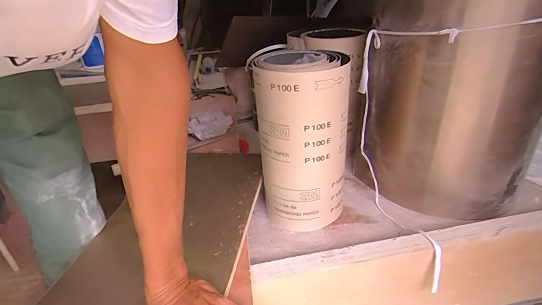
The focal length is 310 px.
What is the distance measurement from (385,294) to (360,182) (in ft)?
0.903

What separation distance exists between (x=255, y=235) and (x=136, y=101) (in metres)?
0.393

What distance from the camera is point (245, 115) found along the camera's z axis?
111.2cm

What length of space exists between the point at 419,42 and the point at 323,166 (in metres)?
0.272

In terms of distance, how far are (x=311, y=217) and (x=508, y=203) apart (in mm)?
410

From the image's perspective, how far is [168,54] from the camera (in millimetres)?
280

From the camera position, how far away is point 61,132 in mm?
465

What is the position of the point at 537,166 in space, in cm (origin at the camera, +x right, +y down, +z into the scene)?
(64.1, 3.4, 75.2)

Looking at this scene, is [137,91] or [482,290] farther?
[482,290]

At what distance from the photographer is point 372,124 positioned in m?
0.683

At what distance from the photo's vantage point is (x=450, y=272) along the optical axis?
1.780 ft

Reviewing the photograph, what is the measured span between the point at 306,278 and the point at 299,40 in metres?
0.545

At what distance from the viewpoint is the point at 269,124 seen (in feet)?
1.717

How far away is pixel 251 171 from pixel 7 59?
0.467 m

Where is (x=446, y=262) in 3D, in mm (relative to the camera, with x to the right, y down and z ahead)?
(294, 185, 525)

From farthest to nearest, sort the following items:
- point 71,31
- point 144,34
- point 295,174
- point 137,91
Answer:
point 295,174, point 137,91, point 144,34, point 71,31

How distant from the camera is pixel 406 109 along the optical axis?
0.606 meters

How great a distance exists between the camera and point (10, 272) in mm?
1016

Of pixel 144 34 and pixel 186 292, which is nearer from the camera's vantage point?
pixel 144 34

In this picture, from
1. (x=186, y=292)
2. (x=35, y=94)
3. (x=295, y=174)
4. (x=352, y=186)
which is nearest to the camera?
(x=186, y=292)

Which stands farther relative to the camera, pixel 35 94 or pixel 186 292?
pixel 35 94

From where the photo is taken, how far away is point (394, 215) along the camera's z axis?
2.076 ft

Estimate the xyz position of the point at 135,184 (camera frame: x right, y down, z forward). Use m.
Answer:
(-0.137, 0.033, 0.316)
